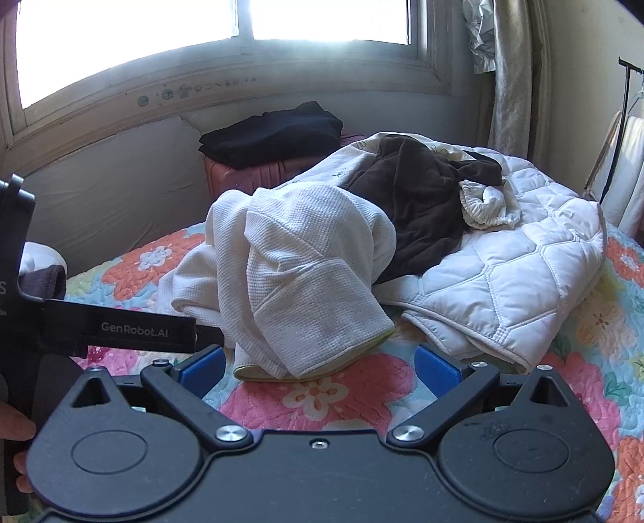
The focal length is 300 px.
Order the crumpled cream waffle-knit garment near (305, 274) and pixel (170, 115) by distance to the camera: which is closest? crumpled cream waffle-knit garment near (305, 274)
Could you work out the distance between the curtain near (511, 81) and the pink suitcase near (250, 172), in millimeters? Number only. 1002
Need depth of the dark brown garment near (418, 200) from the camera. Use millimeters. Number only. 409
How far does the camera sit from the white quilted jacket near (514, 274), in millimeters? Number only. 273
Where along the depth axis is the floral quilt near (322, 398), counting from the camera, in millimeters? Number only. 263
